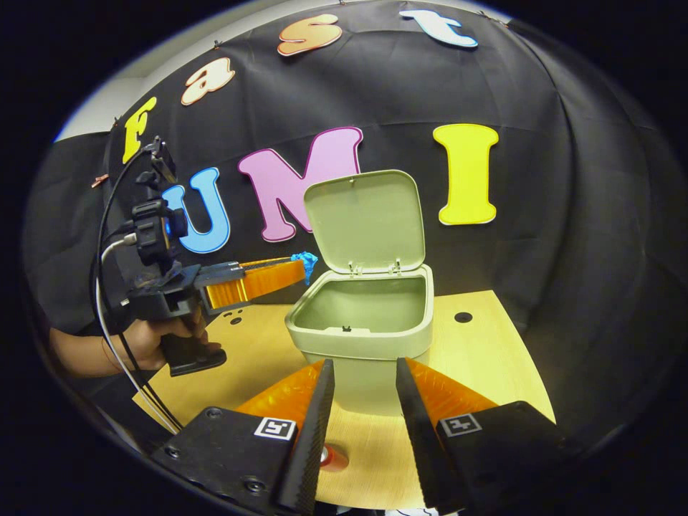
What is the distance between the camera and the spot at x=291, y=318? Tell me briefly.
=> The spot at x=291, y=318 is at a depth of 310 mm.
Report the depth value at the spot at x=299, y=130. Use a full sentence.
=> Looking through the camera, the spot at x=299, y=130 is about 488 mm away.
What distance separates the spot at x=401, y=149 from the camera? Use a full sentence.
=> The distance between the lens and the spot at x=401, y=149 is 469 mm.
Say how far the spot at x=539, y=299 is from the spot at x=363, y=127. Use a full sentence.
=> The real-world distance between the spot at x=539, y=299 and the spot at x=363, y=127 is approximately 798 mm.
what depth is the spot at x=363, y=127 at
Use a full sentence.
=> In this image, the depth of the spot at x=363, y=127 is roughly 459 mm.
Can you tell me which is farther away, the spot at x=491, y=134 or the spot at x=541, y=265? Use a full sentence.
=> Looking at the spot at x=491, y=134 and the spot at x=541, y=265, the one further back is the spot at x=541, y=265.
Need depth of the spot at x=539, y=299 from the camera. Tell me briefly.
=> The spot at x=539, y=299 sits 572 mm from the camera.
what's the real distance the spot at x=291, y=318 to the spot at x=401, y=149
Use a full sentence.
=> Measured in 3D, the distance from the spot at x=291, y=318 to the spot at x=401, y=149 is 456 mm.
